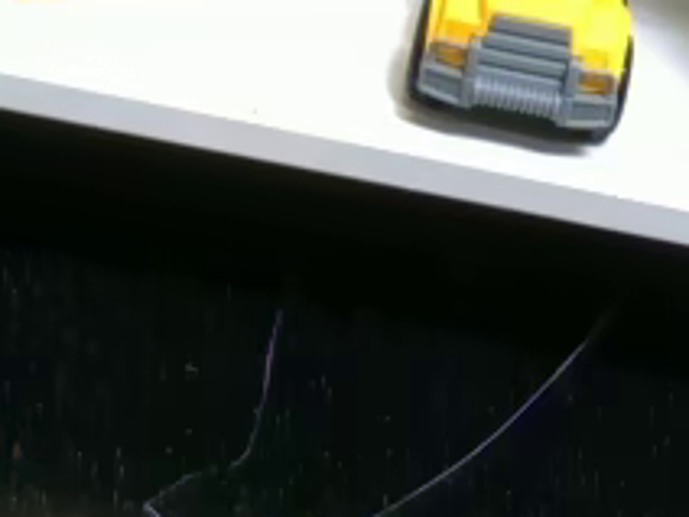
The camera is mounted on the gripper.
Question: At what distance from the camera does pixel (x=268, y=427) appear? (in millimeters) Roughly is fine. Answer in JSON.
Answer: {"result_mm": 338}

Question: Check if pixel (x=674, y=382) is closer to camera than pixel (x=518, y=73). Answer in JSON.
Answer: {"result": false}

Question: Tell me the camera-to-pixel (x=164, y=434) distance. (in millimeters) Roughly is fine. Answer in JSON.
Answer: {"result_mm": 331}

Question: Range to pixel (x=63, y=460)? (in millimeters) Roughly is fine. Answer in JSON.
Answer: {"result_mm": 318}

